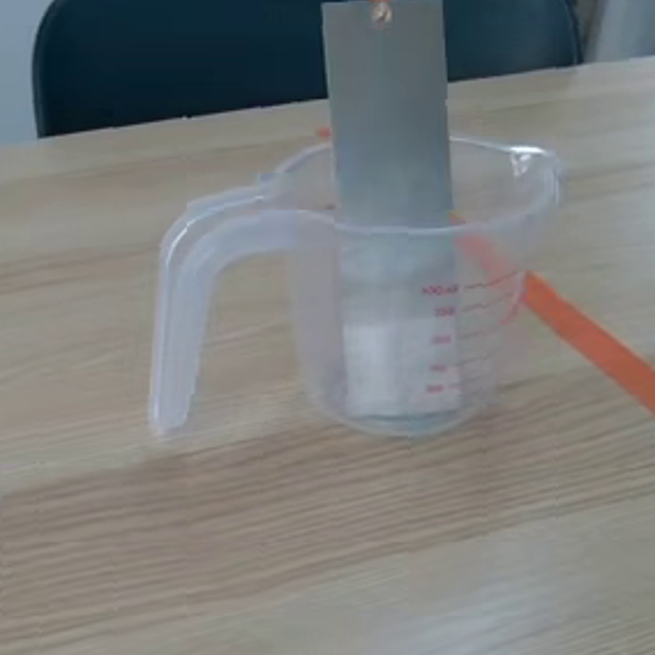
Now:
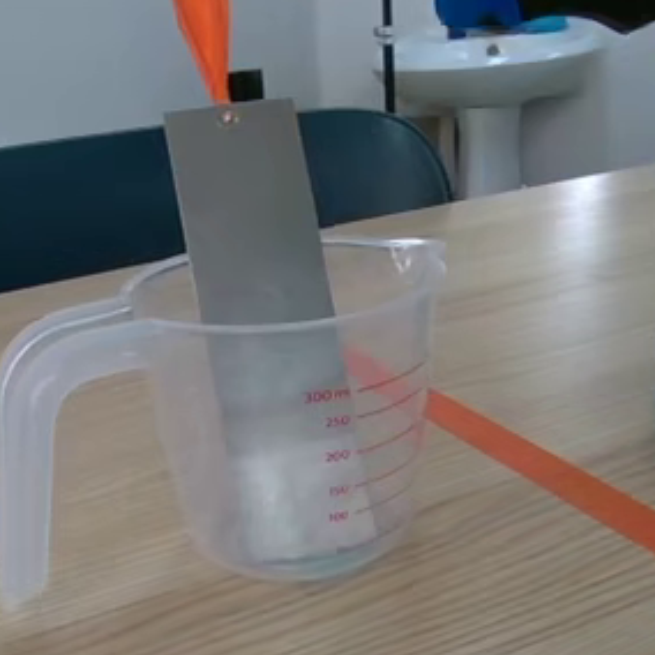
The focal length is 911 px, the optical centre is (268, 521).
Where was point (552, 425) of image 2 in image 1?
[633, 319]
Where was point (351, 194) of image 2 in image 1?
[481, 54]
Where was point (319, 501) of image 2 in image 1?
[419, 374]
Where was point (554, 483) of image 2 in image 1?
[623, 374]
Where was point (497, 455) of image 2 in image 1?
[577, 343]
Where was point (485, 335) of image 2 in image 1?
[588, 221]
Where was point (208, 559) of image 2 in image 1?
[317, 409]
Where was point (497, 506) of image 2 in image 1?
[569, 389]
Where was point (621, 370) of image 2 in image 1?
out of view
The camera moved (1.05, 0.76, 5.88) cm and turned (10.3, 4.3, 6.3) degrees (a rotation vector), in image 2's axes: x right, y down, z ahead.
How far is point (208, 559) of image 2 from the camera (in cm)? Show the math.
In image 1: (317, 409)
Lens distortion: small
With the camera's turn undone = (317, 409) rotated by (-10.3, -4.3, -6.3) degrees = (245, 572)
Disparity in x = 245 - 208 = 37 px
Pixels from centre = 245 - 268 = -23 px
Depth = (focal length * move right - pixels from centre * move ahead) / disparity = (911 * 1.05 - (-23) * 5.88) / 37 = (956.55 - (-135.24)) / 37 = 1091.79 / 37 = 29.5 cm
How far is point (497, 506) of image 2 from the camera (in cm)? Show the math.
In image 1: (569, 389)
Lens distortion: small
With the camera's turn undone = (569, 389) rotated by (-10.3, -4.3, -6.3) degrees = (485, 527)
Disparity in y = 527 - 506 = 21 px
Pixels from centre = 527 - 521 = 6 px
Depth = (focal length * move down - pixels from centre * move ahead) / disparity = (911 * 0.76 - 6 * 5.88) / 21 = (692.36 - 35.28) / 21 = 657.08 / 21 = 31.3 cm
